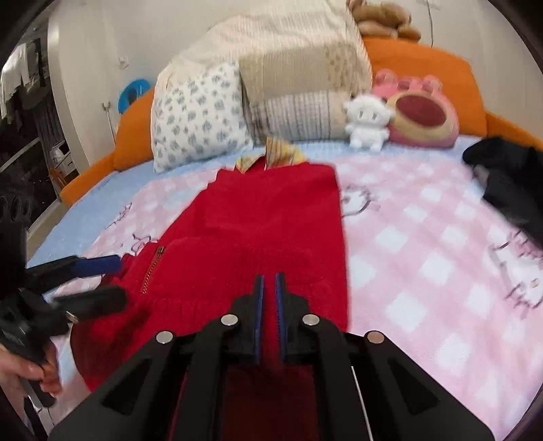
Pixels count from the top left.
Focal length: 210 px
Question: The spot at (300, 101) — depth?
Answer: The spot at (300, 101) sits about 0.524m away.

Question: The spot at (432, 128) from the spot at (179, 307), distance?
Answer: 0.715m

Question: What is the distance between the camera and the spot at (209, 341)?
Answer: It's about 0.064m away.

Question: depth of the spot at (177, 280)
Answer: About 0.158m.

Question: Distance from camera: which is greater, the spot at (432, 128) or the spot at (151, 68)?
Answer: My answer is the spot at (151, 68).

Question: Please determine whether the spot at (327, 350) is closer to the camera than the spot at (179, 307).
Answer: Yes

